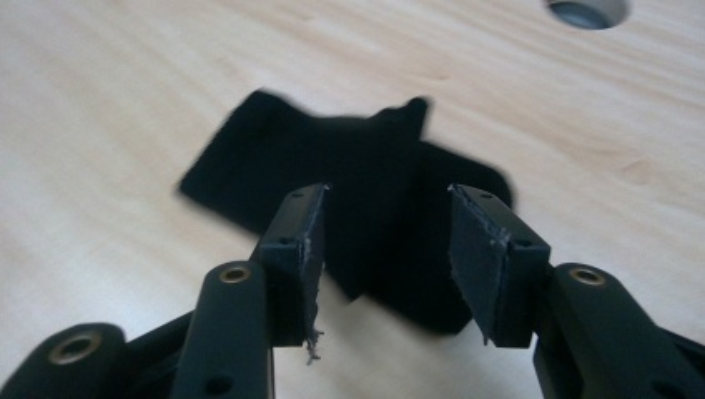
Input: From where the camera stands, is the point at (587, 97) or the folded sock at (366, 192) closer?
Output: The folded sock at (366, 192)
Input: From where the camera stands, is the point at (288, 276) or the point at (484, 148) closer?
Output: The point at (288, 276)
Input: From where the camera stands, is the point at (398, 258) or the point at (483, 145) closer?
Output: The point at (398, 258)
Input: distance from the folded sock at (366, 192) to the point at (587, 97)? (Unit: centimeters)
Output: 13.3 cm
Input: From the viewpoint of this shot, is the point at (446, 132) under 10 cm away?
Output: No
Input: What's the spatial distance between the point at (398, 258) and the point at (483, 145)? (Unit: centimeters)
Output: 7.5 cm
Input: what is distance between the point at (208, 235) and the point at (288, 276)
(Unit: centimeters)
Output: 10.8 cm
